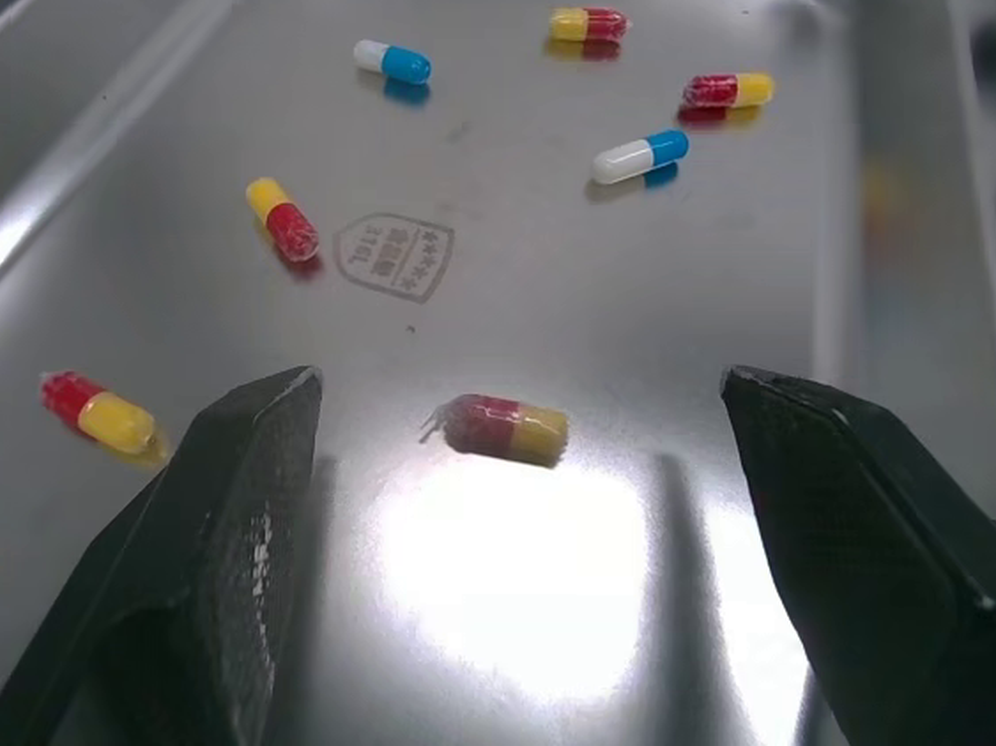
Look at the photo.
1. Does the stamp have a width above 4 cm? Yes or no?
No.
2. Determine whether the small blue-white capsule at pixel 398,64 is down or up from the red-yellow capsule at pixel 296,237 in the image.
Up.
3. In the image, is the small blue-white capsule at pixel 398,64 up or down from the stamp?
Up.
